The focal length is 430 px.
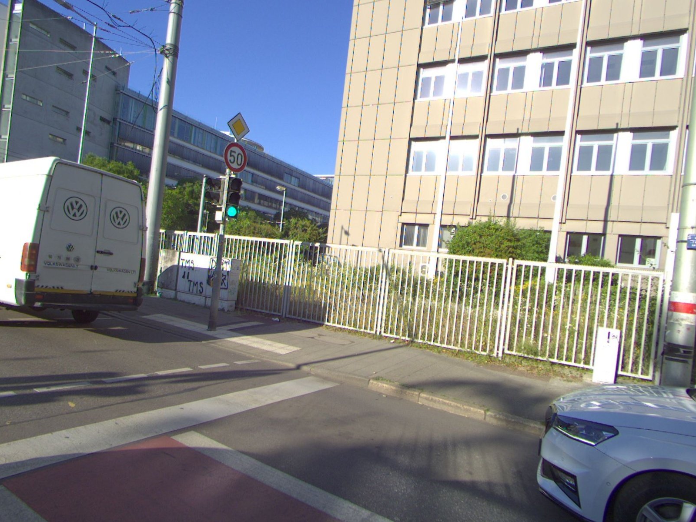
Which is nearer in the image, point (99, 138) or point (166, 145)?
point (166, 145)

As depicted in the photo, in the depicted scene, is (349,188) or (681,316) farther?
(349,188)

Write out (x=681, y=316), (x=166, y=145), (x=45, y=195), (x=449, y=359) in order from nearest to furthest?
(x=45, y=195), (x=681, y=316), (x=449, y=359), (x=166, y=145)

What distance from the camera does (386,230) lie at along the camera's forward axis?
1111 inches

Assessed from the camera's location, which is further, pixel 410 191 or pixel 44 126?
pixel 44 126

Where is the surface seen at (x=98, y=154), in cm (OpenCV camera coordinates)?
(-3214, -1313, 5458)

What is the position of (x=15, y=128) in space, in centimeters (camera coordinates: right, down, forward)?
(-3523, -1354, 4481)

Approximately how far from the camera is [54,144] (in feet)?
160

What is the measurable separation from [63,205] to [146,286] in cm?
172

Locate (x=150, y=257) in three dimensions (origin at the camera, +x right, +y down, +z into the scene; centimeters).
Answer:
(-340, -6, 729)

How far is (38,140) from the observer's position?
154 ft

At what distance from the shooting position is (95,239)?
6475mm

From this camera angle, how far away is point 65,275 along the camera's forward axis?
6087 mm

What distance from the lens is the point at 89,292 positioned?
6.37 metres

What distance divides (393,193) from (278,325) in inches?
773

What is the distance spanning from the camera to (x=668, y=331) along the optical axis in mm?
7883

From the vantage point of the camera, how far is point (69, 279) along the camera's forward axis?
6.12 m

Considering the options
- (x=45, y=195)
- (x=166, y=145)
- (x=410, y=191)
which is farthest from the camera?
(x=410, y=191)

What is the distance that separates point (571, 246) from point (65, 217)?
91.2 feet

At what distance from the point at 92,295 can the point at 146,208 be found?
5.47 feet

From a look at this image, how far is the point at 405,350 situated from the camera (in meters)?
8.49

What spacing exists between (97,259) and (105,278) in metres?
0.33

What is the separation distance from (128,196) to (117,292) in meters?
1.52
